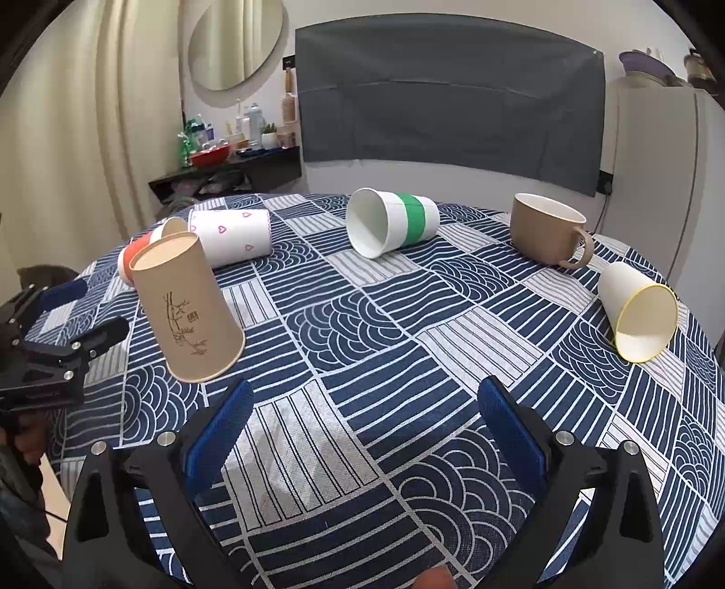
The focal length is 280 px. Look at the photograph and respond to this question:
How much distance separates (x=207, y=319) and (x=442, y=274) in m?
0.209

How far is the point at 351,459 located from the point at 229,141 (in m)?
1.304

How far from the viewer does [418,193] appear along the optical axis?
961mm

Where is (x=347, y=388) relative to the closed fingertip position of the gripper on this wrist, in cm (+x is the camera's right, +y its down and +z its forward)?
(-1.0, 1.6, 3.5)

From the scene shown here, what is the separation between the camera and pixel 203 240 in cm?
24.8

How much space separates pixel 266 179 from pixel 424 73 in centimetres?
67.1

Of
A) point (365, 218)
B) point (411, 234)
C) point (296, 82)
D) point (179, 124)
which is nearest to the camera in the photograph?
point (411, 234)

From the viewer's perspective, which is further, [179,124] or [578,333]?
[179,124]

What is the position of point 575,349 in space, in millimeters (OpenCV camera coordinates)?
(175, 39, 177)

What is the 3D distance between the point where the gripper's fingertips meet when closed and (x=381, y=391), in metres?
0.038

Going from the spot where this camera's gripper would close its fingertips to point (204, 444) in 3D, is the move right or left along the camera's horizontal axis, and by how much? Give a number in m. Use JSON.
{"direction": "left", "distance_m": 0.050}

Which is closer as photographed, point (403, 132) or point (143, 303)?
point (143, 303)

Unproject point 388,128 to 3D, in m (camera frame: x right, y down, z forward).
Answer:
(0.095, -0.615, 0.850)

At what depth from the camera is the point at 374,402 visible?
156mm

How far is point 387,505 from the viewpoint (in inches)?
4.10

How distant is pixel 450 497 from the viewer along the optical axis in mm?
105

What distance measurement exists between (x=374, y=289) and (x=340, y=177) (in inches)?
35.97

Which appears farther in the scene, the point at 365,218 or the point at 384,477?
the point at 365,218

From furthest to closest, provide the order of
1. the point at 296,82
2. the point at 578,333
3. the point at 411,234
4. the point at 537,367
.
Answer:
the point at 296,82 > the point at 411,234 > the point at 578,333 > the point at 537,367

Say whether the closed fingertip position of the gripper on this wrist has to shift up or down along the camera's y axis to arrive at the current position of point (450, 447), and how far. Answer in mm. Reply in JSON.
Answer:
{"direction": "down", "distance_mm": 41}

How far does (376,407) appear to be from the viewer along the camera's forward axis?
153 millimetres

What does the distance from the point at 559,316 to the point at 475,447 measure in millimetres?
159

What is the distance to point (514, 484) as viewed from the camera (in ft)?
0.344

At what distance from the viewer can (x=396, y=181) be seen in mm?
961

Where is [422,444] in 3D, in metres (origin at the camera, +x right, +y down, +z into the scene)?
(0.032, 0.075, 0.131)

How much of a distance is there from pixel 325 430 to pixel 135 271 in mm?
142

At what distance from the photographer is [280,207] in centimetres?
47.6
